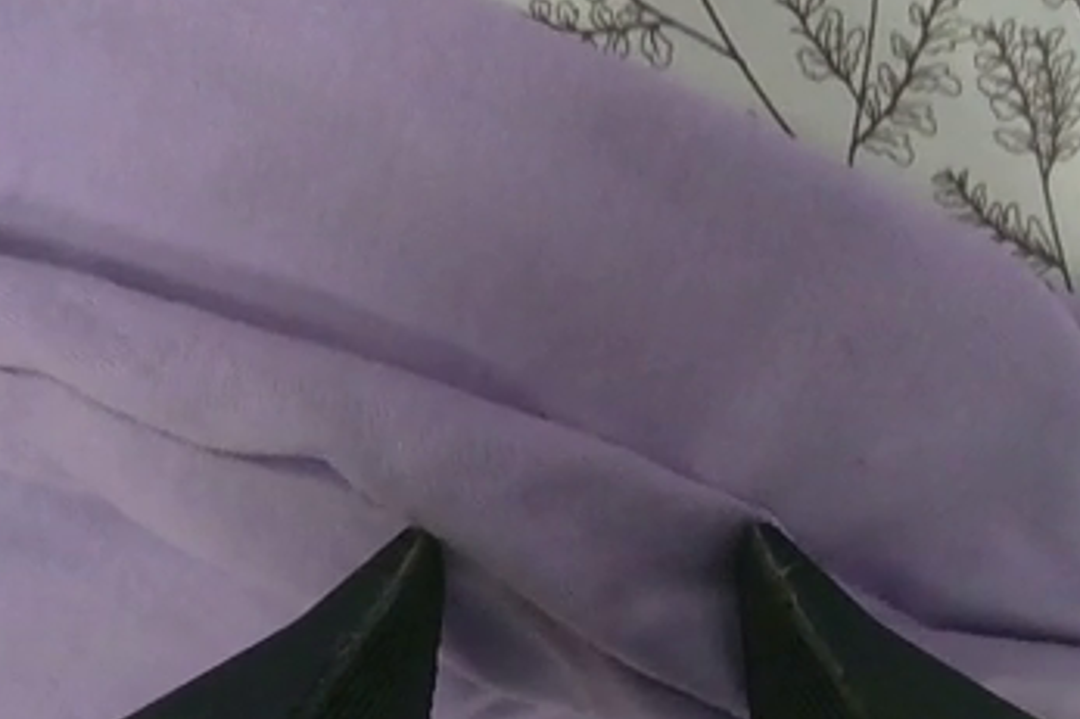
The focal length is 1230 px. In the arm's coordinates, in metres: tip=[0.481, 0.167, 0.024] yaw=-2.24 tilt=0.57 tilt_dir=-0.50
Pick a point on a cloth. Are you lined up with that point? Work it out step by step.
Cloth: at (70, 101)
Where the gripper would land: (587, 550)
Offset right in the image ≈ -0.061 m
Offset up in the image ≈ 0.053 m
Image right, in the arm's axes = (cos(yaw), sin(yaw)) = (cos(-2.24), sin(-2.24)) = (-0.620, -0.784)
Image up, in the arm's axes = (-sin(yaw), cos(yaw)) = (0.784, -0.620)
Move = offset right × image right + offset up × image up = -0.061 × (-0.620, -0.784) + 0.053 × (0.784, -0.620) = (0.079, 0.015) m
Target = tip + move = (0.481, 0.167) + (0.079, 0.015) = (0.560, 0.182) m
Length of the move = √(0.079² + 0.015²) = 0.080 m
Lined up (within 0.02 m)? 0.080 ≥ 0.02, so no
